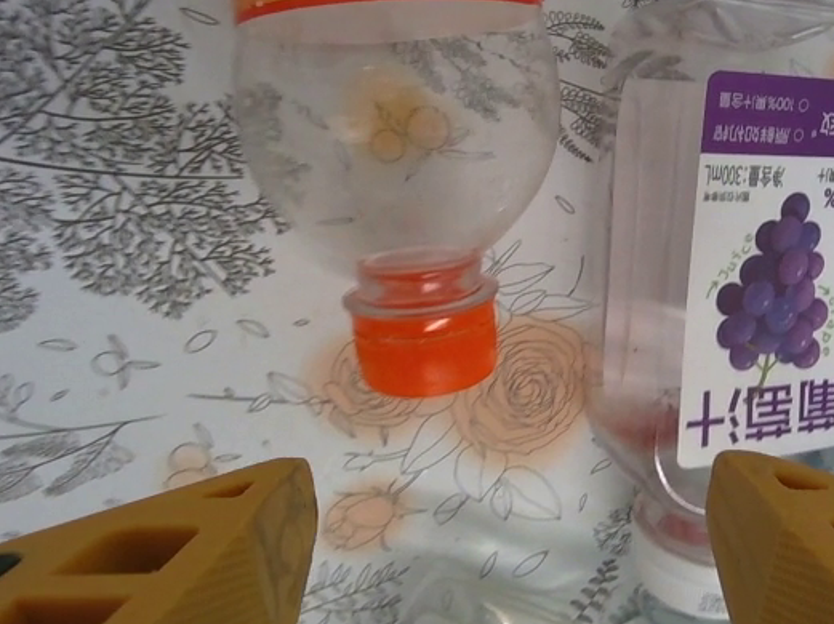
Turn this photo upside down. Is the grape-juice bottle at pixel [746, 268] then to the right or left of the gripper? left
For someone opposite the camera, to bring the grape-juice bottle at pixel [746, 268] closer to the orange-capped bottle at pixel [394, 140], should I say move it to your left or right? right
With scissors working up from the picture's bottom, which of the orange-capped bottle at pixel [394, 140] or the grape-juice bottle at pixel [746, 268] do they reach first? the grape-juice bottle
